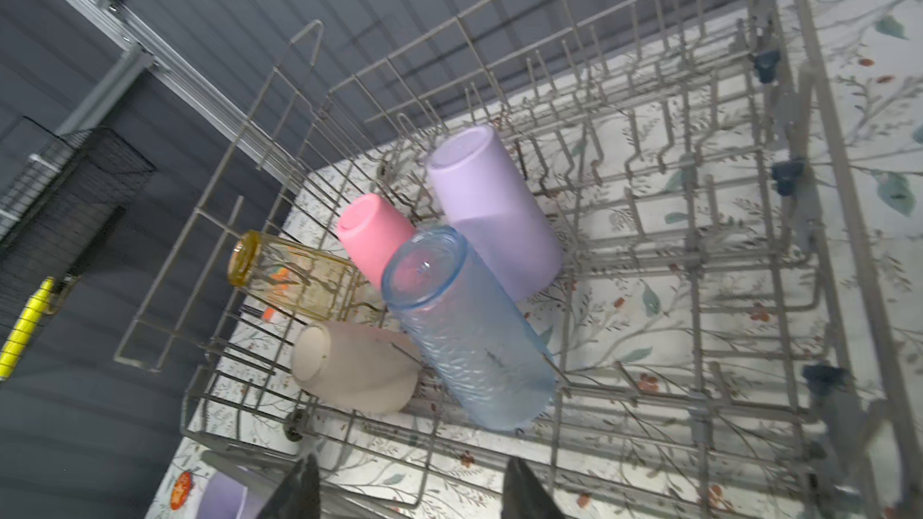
Which horizontal direction in the frame should the gripper slide to line up with the pink cup seen at (374, 228)? left
Relative to the beige cup seen at (355, 363), is the gripper on the left side? nope
Need to move the gripper away from the tall translucent blue cup seen at (448, 300) — which way sideways should it go? left
Which way, closer to the camera or farther from it, must the tall translucent blue cup seen at (448, 300) be carried to arrive at the pink cup seen at (374, 228)? farther
